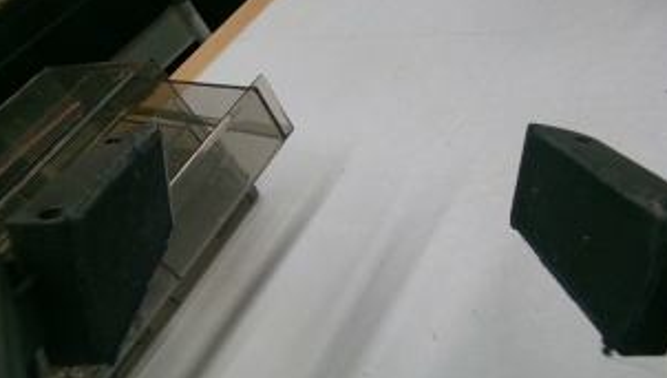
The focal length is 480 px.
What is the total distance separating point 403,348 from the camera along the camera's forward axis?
19.3 centimetres

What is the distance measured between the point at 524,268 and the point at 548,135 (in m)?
0.109

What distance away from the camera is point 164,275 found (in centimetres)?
16.7

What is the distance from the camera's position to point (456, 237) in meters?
0.218

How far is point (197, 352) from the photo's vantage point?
0.768 feet

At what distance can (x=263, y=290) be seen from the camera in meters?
0.244

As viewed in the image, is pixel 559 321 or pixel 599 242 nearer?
pixel 599 242

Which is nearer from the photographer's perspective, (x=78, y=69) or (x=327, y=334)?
(x=327, y=334)

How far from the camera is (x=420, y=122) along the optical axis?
0.913 ft

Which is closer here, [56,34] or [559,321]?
[559,321]

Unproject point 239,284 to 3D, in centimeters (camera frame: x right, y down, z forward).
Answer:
(-5.0, 5.0, 25.3)

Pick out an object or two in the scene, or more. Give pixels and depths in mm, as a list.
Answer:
- tray (226, 142): 178 mm

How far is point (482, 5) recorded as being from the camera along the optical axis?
33.1cm

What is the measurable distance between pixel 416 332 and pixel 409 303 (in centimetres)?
1.4

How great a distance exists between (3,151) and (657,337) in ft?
1.102

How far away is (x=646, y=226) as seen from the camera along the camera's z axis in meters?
0.074

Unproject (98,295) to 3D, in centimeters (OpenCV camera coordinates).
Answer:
(-3.7, 1.7, 7.4)

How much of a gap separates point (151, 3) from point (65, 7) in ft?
0.995
